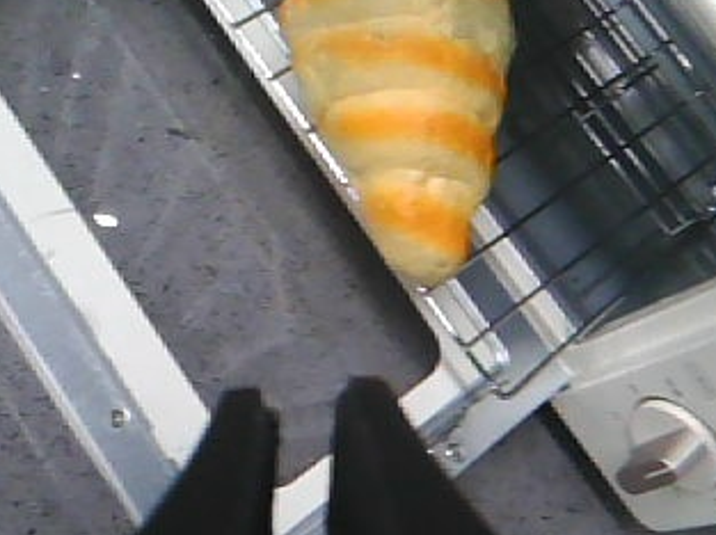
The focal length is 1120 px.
[request] The bread @ (408, 85) and the surface at (476, 369): which of them is farther from the lens? Tell me briefly.
[reply] It would be the surface at (476, 369).
[request] Let me know the depth of the surface at (177, 440). Tell me briefly.
[reply] Roughly 372 millimeters.
[request] What is the true 3D distance from the surface at (476, 369) to the surface at (426, 136)? Tell me briefly.
[reply] Estimated: 105 millimeters.
[request] Tell me how far into the scene the surface at (99, 69) sits, measured from the camera. Tell me briefly.
[reply] Roughly 441 millimeters.
[request] Order the surface at (648, 421) and the surface at (557, 449) by distance to the camera: which is closest? Tell me briefly.
[reply] Going with the surface at (648, 421).
[request] How much distance separates the camera from the surface at (426, 136)? Tell me briefly.
[reply] Roughly 354 millimeters.
[request] Where along the depth axis is the surface at (104, 426), counting from the camera? Tell me briefly.
[reply] Estimated at 362 millimeters.
[request] What's the 3D distance the surface at (99, 69) to the surface at (104, 426)? Tell me briefly.
[reply] Estimated: 153 millimeters.
